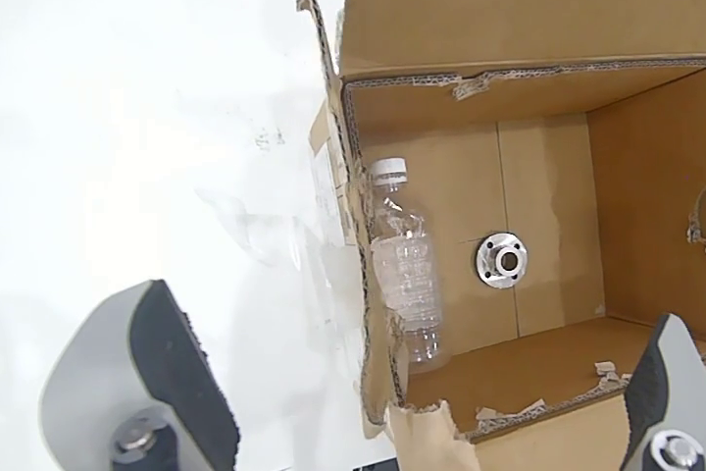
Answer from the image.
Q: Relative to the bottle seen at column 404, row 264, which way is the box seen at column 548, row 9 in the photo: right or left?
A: Right
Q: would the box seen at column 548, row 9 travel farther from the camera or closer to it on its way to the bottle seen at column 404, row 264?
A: Farther
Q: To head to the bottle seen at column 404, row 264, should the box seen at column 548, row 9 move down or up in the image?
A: Down
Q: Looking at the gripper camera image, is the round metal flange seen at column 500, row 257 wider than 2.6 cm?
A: Yes
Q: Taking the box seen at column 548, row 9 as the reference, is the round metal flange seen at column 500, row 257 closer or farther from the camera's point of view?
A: Farther
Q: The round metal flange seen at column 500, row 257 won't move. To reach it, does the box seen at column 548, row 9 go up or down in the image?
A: Down
